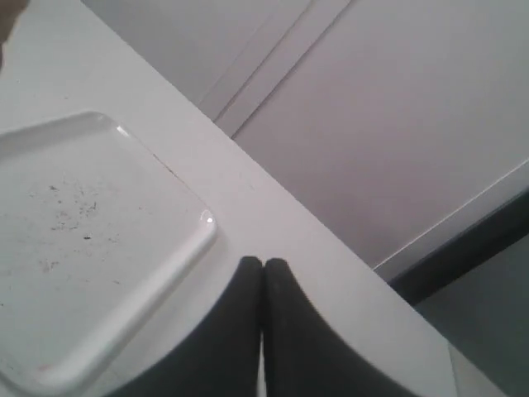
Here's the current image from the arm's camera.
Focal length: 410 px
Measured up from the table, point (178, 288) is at 0.0cm.
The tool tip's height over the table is 21.3cm.
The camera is 28.8cm above the table.
